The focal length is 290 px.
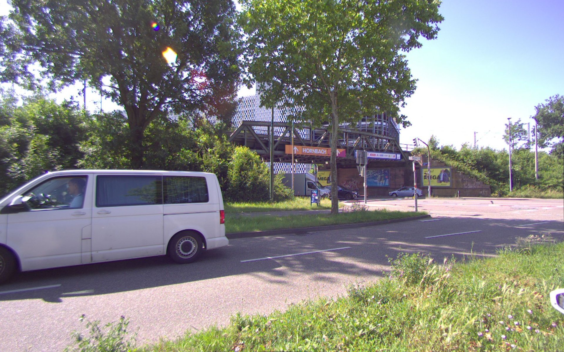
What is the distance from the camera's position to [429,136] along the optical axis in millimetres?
45516

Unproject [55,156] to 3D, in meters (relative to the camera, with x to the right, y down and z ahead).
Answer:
(-14.48, -1.30, 18.35)

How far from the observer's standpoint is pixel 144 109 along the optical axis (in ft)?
61.0

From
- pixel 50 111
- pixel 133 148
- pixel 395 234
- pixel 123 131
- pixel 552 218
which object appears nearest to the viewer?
pixel 395 234

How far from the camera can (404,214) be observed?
1401 centimetres

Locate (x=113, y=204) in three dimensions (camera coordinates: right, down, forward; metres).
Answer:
(-3.17, 0.48, 5.38)

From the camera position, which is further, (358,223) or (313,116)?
(313,116)

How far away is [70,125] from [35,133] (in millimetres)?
2801

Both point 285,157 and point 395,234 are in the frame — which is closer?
point 395,234

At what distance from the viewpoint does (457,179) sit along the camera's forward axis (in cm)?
4078

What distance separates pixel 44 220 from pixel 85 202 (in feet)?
2.06

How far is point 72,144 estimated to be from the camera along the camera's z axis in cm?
1979

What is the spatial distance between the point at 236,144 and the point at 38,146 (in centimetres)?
1498

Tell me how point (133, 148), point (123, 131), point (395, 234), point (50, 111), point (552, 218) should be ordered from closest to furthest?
point (395, 234)
point (552, 218)
point (123, 131)
point (133, 148)
point (50, 111)

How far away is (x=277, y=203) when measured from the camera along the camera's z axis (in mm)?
19924

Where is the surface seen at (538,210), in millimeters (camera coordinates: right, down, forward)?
(15855, 1920, 18055)

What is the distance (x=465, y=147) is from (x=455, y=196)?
14.1 meters

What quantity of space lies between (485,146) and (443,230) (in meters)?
47.4

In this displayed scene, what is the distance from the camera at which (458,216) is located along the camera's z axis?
14485 millimetres

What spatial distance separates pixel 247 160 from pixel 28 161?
50.1 feet

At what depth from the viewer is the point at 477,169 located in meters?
41.9

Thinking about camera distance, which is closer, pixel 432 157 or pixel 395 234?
pixel 395 234

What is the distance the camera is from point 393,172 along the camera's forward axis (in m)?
44.5
